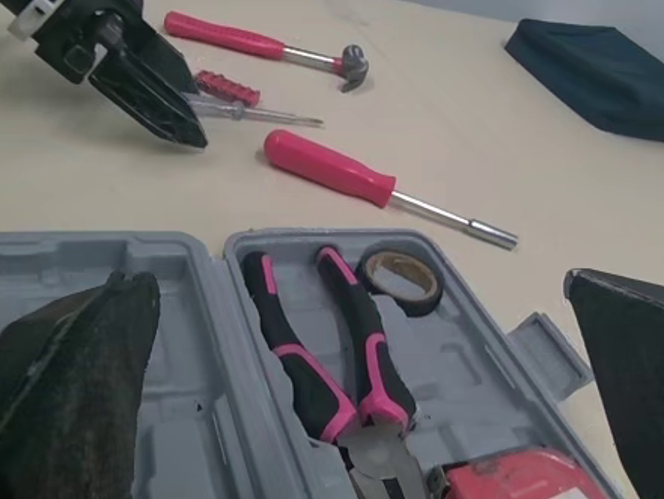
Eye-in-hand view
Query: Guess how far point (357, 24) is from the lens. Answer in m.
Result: 0.653 metres
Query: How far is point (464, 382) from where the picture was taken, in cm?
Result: 26.1 centimetres
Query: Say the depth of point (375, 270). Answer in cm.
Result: 30.3 centimetres
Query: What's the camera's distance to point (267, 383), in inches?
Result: 8.9 inches
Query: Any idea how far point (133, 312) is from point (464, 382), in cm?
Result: 20.2 centimetres
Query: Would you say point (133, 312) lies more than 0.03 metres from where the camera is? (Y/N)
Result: Y
